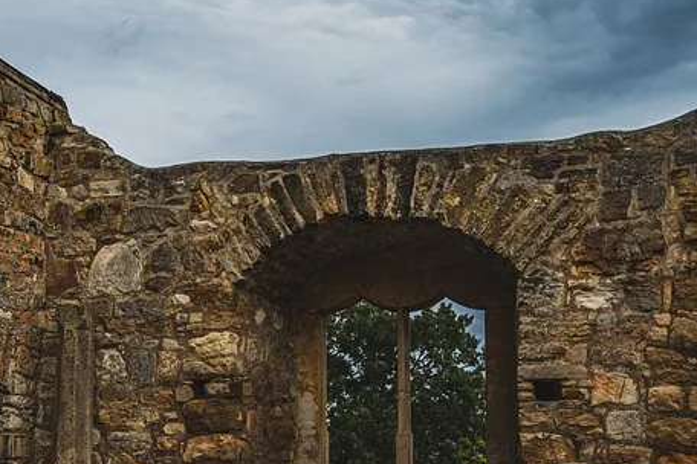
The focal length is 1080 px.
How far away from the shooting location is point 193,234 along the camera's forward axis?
6594 millimetres

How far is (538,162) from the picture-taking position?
6128mm

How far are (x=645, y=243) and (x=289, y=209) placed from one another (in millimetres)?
1999

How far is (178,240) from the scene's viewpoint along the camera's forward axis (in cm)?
661

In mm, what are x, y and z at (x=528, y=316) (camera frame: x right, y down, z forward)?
(964, 464, 5952)

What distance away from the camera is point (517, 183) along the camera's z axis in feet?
20.1

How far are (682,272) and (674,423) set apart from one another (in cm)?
78

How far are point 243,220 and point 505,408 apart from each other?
2.00 meters

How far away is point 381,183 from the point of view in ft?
20.6

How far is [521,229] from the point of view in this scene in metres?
6.04

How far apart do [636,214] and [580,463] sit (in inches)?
53.1

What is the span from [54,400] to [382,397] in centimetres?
816

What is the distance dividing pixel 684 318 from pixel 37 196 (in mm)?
3869

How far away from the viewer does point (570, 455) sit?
18.9 feet

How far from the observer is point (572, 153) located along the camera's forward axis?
20.0 ft

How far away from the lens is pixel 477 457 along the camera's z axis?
13166 mm

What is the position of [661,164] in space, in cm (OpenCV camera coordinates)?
(164, -35, 593)

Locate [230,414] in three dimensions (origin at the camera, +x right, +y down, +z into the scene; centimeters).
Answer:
(-71, 109, 634)
